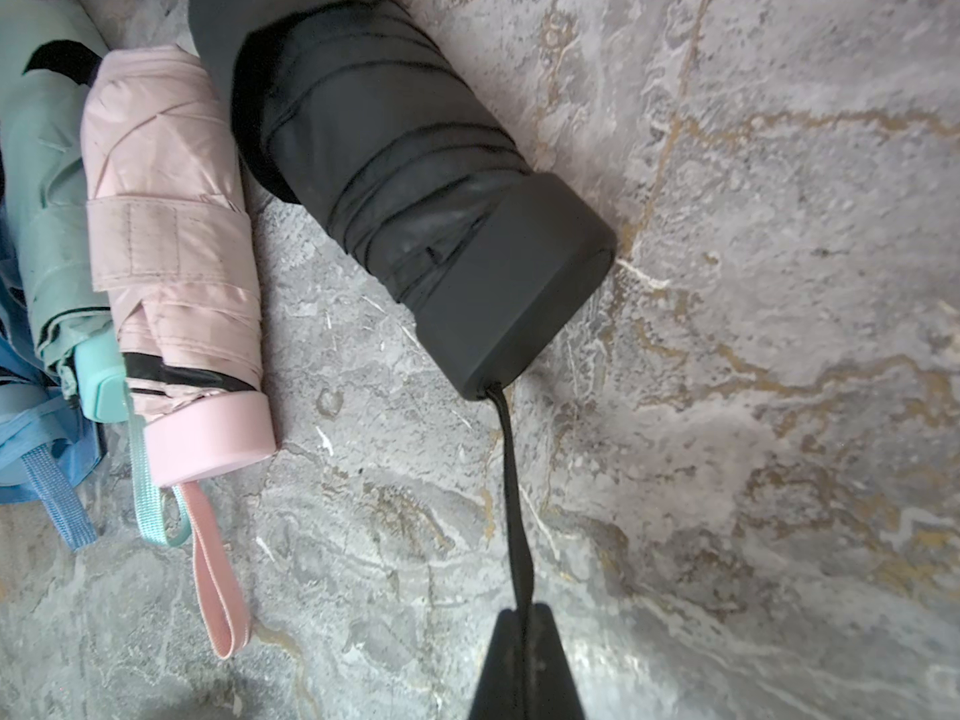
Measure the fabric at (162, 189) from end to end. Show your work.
Physical size ≈ 13.2 cm
Endpoints: (143, 49), (193, 401)
Apparent size = √((193 - 143)² + (401 - 49)²) = 356 px
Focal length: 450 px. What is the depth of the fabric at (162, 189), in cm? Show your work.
Distance = focal length × physical size / apparent size = 450 × 13.2 / 356 = 16.7 cm
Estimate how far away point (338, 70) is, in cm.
12.4
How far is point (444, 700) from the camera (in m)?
0.14
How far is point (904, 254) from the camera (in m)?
0.09
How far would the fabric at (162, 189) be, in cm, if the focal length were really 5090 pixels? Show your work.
Distance = focal length × physical size / apparent size = 5090 × 13.2 / 356 = 188.7 cm
